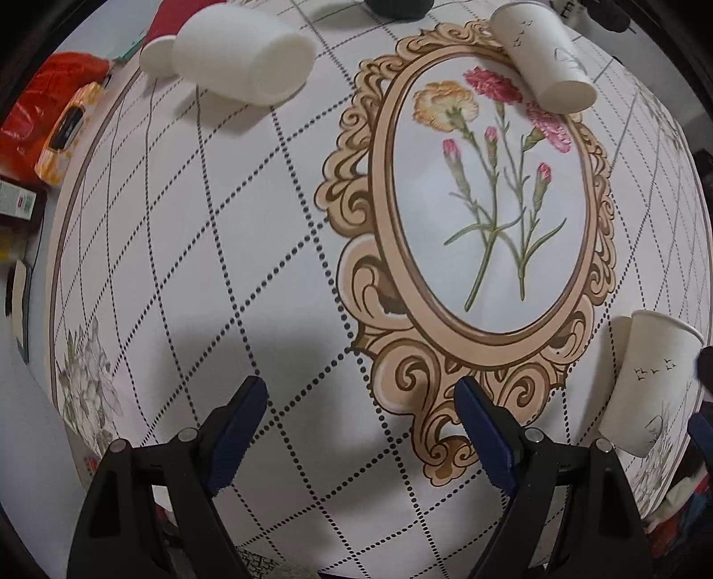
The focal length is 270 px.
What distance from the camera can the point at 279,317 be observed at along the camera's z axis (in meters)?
0.15

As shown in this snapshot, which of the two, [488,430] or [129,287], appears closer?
[488,430]

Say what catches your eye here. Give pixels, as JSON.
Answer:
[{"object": "paper cup", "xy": [543, 58]}, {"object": "white cup", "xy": [243, 58]}, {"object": "dark cup", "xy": [401, 6]}, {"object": "red cup", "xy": [164, 26]}]

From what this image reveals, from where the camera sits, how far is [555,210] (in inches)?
5.63

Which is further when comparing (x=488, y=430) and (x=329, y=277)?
(x=329, y=277)

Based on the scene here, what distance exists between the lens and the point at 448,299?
145mm

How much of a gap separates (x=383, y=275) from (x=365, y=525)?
0.547ft

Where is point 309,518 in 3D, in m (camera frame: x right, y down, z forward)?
(-0.034, 0.148, 0.142)

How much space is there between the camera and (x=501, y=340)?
14.3cm

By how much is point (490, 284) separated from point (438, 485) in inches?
5.09

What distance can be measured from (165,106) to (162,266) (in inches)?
6.74

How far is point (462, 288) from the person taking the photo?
5.70 inches

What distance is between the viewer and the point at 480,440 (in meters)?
0.08

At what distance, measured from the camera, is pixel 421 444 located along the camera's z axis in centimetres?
14.3

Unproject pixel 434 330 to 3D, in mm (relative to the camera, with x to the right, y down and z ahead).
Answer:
(41, 15, 145)

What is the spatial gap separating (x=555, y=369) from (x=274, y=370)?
0.580 ft

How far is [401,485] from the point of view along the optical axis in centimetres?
14.2

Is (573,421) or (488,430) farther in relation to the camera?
(573,421)
